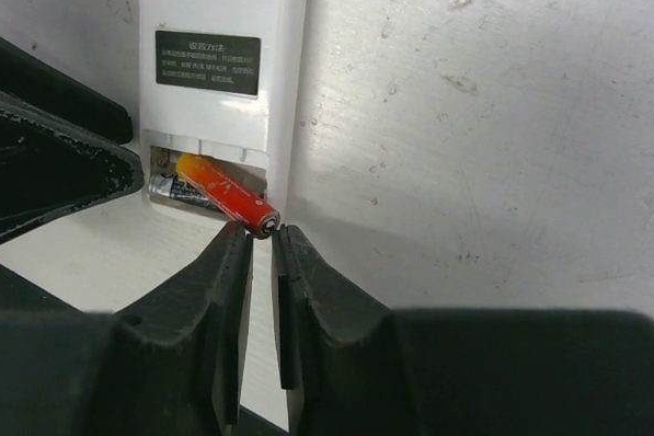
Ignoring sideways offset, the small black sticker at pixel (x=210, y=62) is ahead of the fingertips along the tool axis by 3.8 centimeters.
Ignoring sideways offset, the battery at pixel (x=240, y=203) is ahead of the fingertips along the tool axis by 0.7 centimeters.
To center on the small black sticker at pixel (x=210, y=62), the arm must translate left.
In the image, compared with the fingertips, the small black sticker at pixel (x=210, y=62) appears higher.
